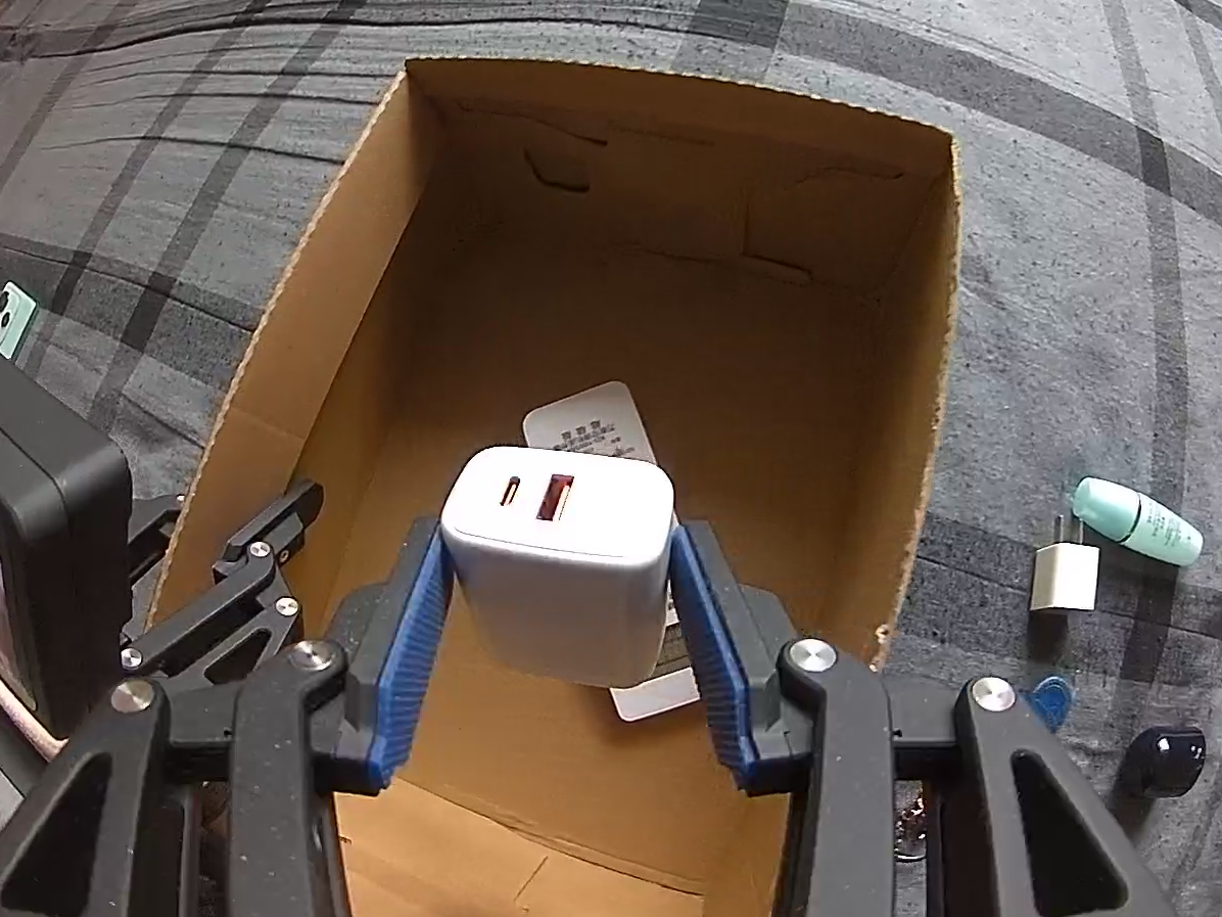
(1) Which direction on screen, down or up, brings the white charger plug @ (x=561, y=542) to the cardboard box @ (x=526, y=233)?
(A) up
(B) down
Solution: A
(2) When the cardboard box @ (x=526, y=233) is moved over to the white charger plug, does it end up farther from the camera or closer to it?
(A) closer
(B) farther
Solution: A
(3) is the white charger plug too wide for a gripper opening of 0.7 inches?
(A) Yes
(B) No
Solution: A
